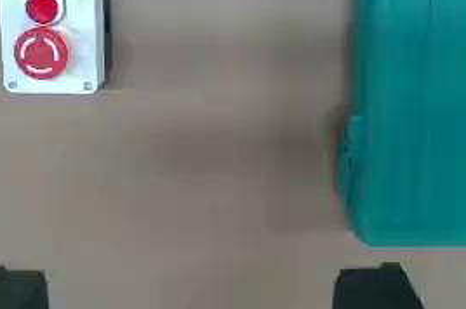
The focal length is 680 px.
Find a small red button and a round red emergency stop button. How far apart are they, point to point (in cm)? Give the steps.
Small red button: pixel (42, 4), depth ~ 48.5 cm
Round red emergency stop button: pixel (42, 52), depth ~ 48.4 cm
Difference in the image plane ~ 3.5 cm
Depth difference = 48.5 - 48.4 = 0.1 cm
Distance = sqrt(difference in the image plane**2 + depth difference**2) = sqrt(3.5**2 + 0.1**2) = 3.5 cm
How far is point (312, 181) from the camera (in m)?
0.600
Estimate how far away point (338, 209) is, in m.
0.606
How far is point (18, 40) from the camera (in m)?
0.484
